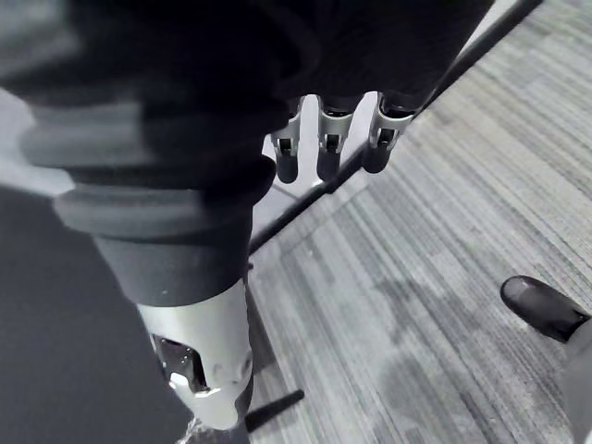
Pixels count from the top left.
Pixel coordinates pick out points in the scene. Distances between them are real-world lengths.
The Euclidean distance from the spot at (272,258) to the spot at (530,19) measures 81.1 cm.
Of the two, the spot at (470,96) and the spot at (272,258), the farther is the spot at (272,258).
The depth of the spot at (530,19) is 57.8 cm.
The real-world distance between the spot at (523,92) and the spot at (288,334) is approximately 74.8 cm.
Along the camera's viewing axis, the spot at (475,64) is 62.4 cm out.
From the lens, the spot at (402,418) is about 54.0 cm away.
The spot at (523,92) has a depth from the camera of 56.1 cm.
